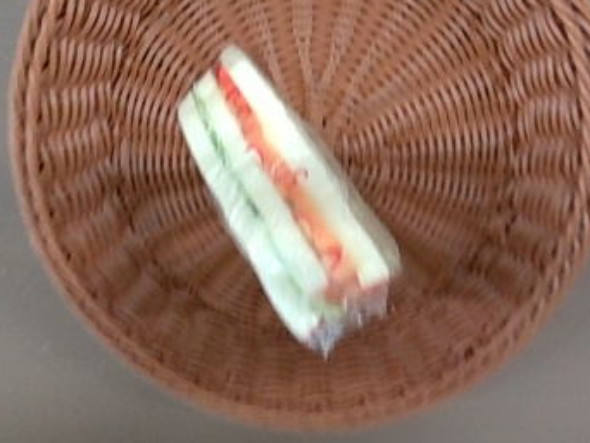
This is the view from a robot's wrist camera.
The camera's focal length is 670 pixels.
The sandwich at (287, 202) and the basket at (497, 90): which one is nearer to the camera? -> sandwich
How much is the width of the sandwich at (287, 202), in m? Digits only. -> 0.057
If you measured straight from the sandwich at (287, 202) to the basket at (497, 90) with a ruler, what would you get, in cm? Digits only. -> 14.3
